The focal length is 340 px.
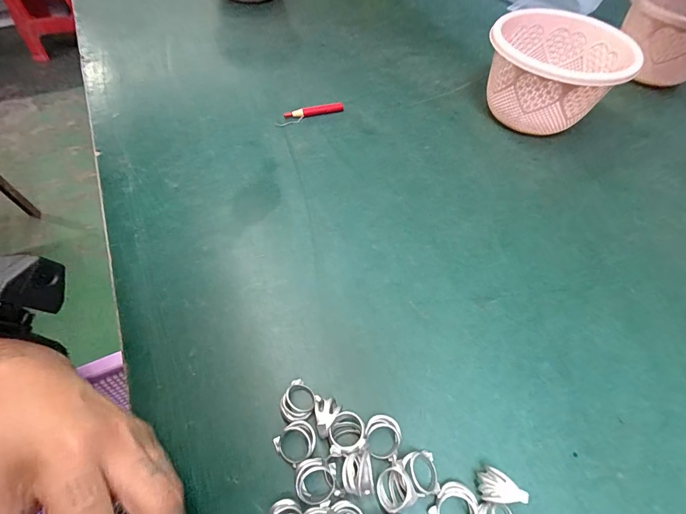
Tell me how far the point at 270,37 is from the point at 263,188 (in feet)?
0.998

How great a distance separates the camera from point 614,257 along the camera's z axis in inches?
12.19

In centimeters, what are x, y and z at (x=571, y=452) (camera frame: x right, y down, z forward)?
(14.9, 12.8, 22.0)

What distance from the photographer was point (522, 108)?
374 millimetres

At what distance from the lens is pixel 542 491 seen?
20.7 cm

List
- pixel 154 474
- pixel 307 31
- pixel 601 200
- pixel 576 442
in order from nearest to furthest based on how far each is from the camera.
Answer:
pixel 154 474 → pixel 576 442 → pixel 601 200 → pixel 307 31

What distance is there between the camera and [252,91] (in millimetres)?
424

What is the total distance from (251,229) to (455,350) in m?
0.202

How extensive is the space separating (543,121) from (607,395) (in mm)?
292

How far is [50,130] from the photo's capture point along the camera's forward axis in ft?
4.195

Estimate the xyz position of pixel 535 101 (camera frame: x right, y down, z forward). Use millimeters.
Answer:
(205, -166, 361)

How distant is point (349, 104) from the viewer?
1.416 ft

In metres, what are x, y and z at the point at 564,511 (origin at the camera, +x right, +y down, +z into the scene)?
(0.132, 0.152, 0.202)

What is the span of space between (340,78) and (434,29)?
9.01 inches

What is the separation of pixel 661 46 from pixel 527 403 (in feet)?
1.629

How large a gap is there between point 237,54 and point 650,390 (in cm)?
58.4

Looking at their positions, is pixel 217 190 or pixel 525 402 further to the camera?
pixel 217 190

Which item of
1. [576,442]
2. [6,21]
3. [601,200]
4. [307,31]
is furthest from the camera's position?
[6,21]

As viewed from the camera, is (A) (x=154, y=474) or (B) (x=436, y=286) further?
(B) (x=436, y=286)

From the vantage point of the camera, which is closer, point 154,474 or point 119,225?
point 154,474

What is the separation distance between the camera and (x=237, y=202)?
1.076ft

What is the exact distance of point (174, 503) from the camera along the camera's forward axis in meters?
0.145

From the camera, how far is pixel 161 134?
0.378 m
